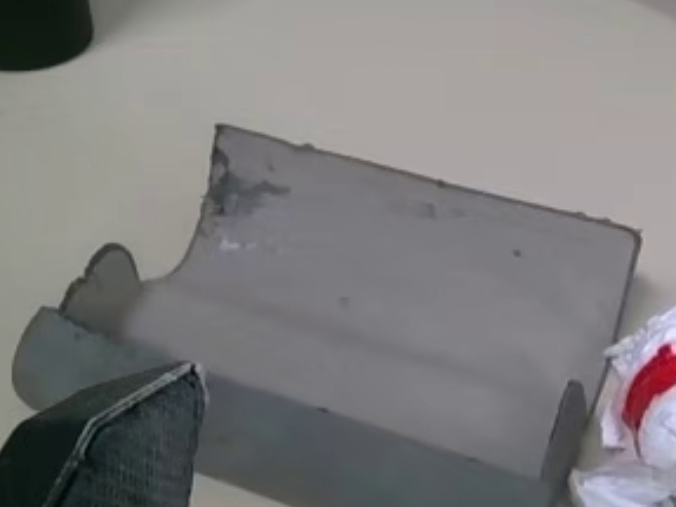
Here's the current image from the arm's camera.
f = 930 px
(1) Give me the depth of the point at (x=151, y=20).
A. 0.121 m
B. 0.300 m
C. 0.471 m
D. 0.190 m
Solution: C.
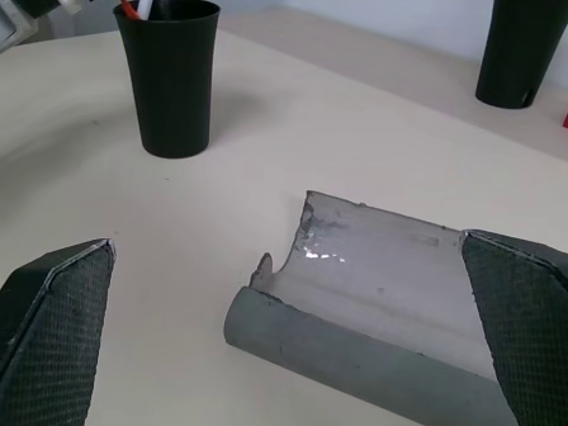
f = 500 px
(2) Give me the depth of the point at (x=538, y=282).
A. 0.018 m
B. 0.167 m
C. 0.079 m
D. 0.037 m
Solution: C.
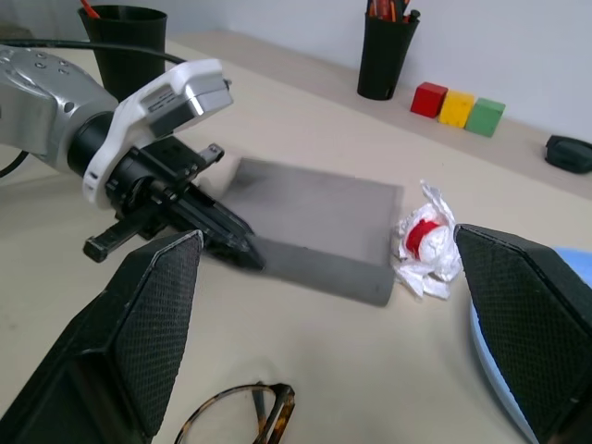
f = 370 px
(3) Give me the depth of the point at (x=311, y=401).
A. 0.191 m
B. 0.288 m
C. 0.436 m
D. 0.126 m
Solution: A.
